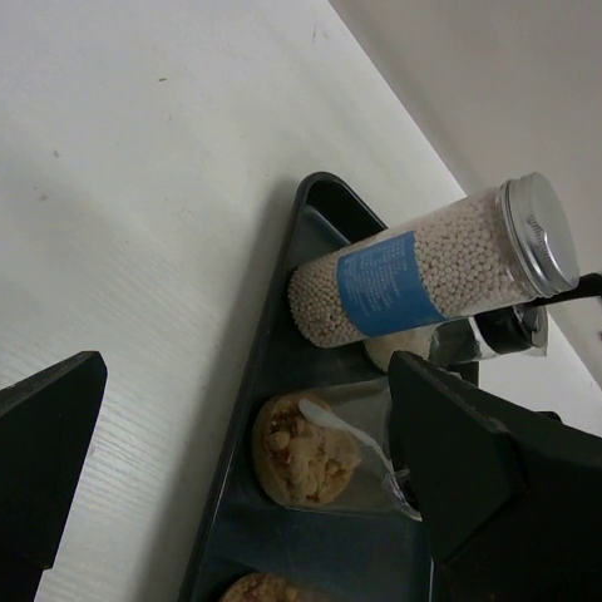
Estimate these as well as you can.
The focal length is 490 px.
**Please say distance from gripper finger tip until the tray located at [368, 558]. I need it in metres.**
I estimate 0.223 m.

